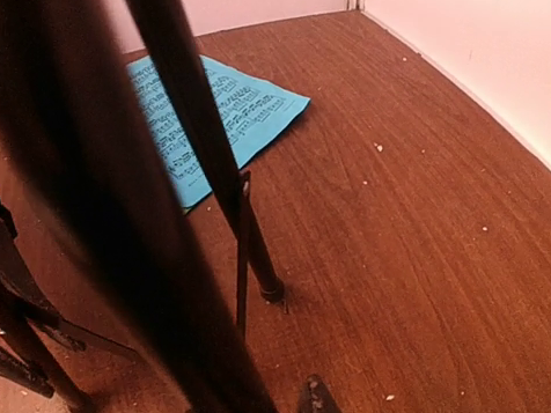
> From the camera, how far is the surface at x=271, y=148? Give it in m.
Looks like 0.40 m.
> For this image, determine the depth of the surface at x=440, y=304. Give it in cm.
Around 28 cm.
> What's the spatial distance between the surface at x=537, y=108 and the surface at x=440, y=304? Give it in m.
About 0.28 m.
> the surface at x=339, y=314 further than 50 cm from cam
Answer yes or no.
no
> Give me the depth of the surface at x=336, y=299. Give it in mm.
Somewhere near 290 mm.
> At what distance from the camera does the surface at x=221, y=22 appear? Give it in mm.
Depth: 644 mm.
